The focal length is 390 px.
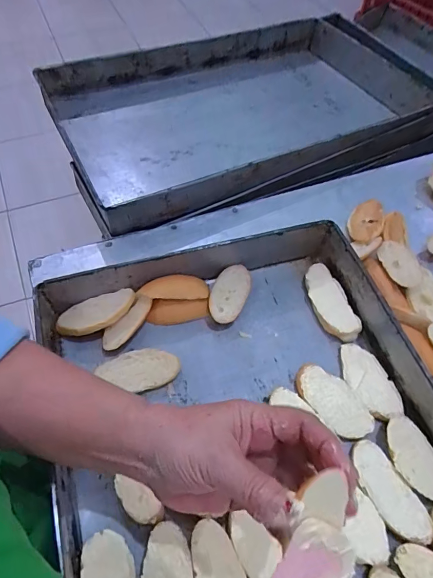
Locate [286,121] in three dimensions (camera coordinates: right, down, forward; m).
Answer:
(0.131, -0.318, 0.749)

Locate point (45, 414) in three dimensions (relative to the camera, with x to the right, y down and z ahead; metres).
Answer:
(-0.115, 0.084, 0.252)

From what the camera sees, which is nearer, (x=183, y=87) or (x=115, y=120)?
(x=115, y=120)

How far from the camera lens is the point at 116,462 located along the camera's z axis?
9.93 inches

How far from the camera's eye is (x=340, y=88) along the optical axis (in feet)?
2.652

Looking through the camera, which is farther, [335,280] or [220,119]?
[220,119]

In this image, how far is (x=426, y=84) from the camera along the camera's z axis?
72.7 cm

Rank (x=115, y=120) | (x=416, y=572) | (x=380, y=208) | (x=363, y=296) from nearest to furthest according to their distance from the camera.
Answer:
1. (x=416, y=572)
2. (x=363, y=296)
3. (x=380, y=208)
4. (x=115, y=120)

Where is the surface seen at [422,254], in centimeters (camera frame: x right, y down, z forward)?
(28.8, -4.8, 55.8)

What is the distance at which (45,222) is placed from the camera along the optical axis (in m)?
1.470

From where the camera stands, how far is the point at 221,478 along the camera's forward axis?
0.217 meters

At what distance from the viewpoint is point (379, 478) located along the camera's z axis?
37.4 cm

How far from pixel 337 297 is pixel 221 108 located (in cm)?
46.9

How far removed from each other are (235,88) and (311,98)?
6.02 inches

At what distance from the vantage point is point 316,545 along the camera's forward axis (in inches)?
8.08

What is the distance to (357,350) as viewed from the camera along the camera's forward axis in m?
0.454

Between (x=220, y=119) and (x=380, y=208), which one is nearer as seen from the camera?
(x=380, y=208)

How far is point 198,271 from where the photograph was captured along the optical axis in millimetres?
480

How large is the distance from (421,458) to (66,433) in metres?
0.335

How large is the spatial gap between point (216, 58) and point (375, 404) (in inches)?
28.48

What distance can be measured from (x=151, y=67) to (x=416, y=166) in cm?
51.5

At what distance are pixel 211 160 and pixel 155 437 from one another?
1.762ft

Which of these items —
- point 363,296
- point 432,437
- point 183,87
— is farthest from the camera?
point 183,87
